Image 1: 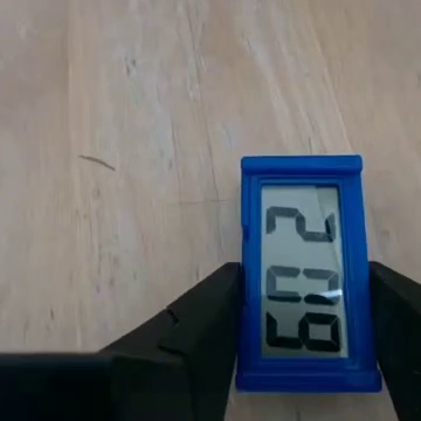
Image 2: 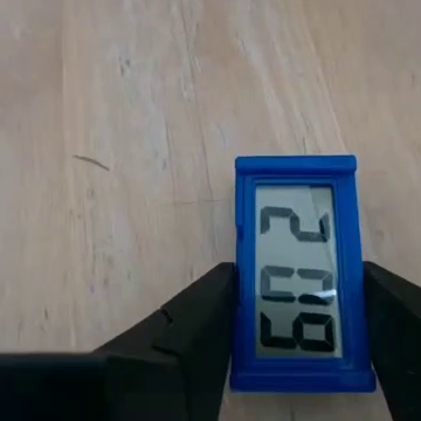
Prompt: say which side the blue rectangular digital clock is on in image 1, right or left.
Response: Right

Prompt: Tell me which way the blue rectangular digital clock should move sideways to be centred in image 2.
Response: Left

